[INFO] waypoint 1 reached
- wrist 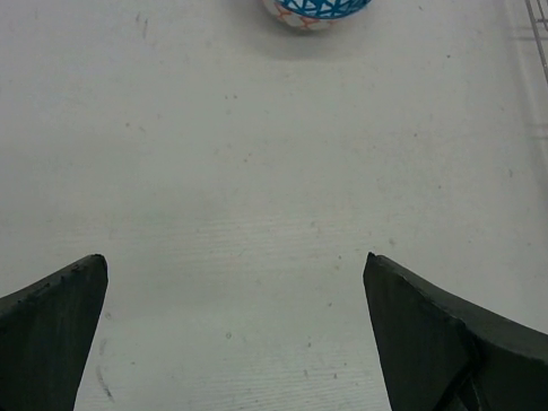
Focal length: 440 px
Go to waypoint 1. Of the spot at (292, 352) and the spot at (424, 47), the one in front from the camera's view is the spot at (292, 352).
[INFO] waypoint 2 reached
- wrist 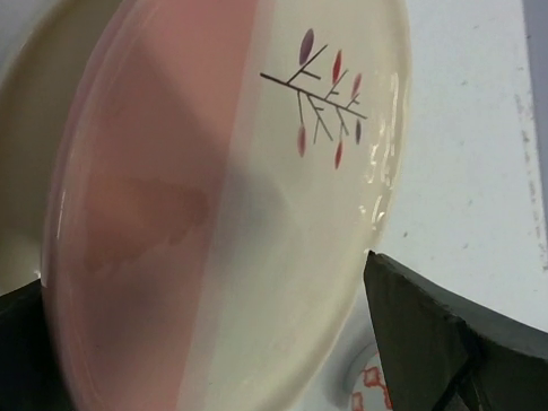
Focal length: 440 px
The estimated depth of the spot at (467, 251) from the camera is 15.3 inches.
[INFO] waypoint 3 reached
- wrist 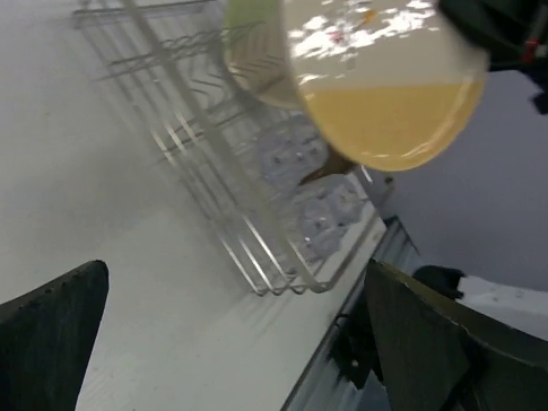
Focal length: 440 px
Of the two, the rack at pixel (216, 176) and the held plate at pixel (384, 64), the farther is the rack.
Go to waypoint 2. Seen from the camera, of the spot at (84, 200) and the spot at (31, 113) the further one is the spot at (31, 113).
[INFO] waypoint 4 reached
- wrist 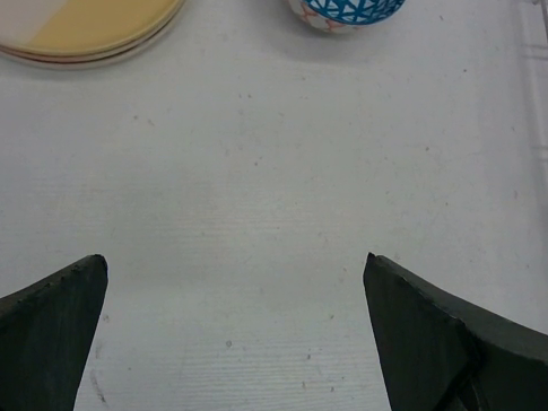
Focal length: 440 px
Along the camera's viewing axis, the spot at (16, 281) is 11.8 inches out.
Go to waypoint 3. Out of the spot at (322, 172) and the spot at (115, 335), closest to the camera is the spot at (115, 335).
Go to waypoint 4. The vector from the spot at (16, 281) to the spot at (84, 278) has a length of 8.4 inches.
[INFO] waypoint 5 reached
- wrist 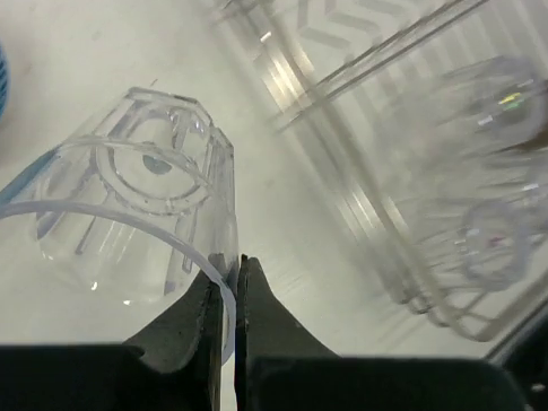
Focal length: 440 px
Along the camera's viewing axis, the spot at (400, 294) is 16.8 inches out.
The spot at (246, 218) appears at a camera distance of 14.9 inches.
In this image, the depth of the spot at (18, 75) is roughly 12.7 inches.
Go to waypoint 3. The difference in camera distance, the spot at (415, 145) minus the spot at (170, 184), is -5.9 inches.
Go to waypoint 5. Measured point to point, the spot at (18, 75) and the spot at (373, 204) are 12.5 inches apart.
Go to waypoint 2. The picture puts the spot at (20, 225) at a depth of 6.0 inches.
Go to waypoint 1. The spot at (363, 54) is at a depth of 16.7 inches.
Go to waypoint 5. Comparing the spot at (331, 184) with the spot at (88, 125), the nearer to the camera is the spot at (88, 125).
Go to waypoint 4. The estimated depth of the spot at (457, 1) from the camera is 17.7 inches.
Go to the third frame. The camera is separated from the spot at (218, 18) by 27.2 inches.
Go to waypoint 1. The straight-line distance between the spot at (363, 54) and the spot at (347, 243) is 7.2 inches.
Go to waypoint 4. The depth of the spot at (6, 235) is 11.9 inches.
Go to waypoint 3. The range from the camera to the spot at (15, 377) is 3.5 inches.
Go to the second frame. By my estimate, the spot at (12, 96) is 5.5 inches from the camera.
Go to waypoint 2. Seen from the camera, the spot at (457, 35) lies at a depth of 11.0 inches.
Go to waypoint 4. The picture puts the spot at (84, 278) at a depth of 5.1 inches.
